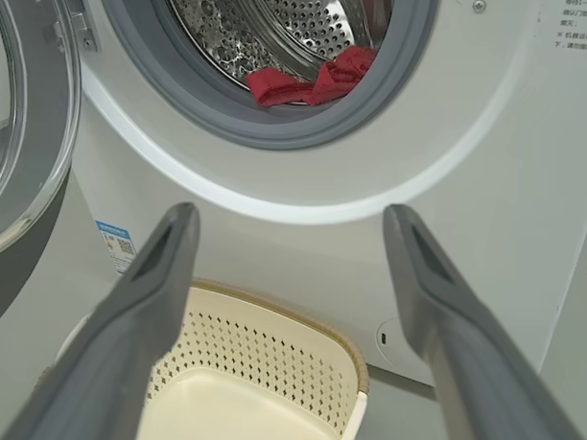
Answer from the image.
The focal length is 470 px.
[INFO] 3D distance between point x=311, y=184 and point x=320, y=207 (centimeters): 2.5
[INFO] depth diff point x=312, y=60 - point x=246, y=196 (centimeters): 21.9
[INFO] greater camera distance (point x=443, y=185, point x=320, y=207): point x=320, y=207
